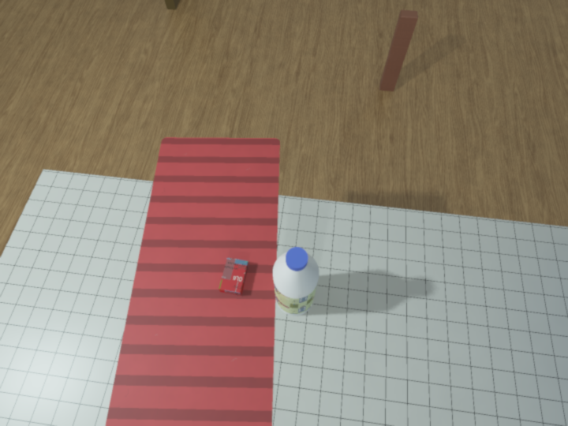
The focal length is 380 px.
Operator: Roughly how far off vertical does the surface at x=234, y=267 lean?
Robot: About 90 deg.
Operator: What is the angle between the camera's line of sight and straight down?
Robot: About 27 deg.
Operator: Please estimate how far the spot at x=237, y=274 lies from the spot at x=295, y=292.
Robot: About 18 centimeters.
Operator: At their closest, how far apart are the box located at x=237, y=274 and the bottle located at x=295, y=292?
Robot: About 6 centimeters.
